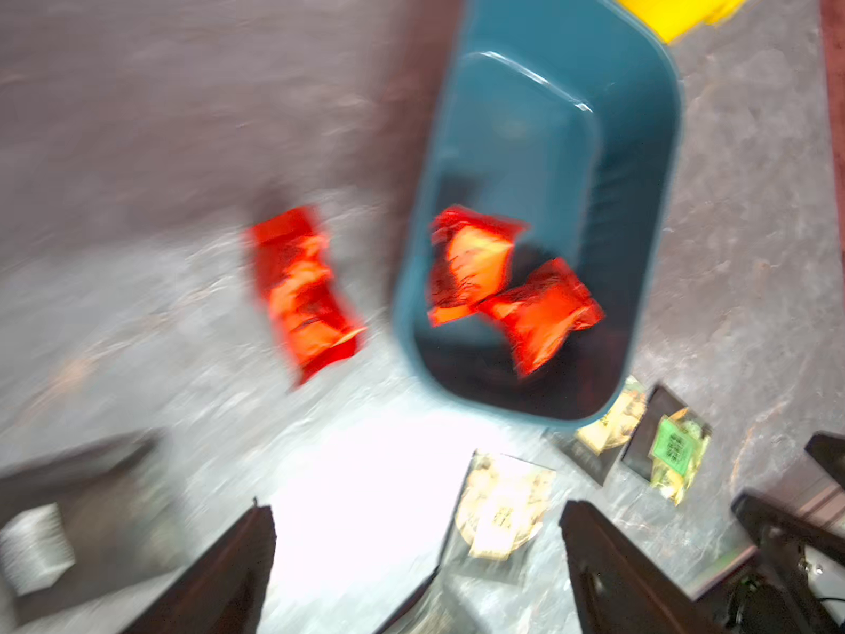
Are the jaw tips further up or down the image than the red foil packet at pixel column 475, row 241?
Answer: down
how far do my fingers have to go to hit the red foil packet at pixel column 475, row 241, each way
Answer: 0.032 m to the right, 0.031 m up and 0.142 m forward
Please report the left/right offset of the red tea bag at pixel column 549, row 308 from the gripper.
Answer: 0.085 m to the right
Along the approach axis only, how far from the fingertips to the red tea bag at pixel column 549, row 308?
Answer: 0.150 m
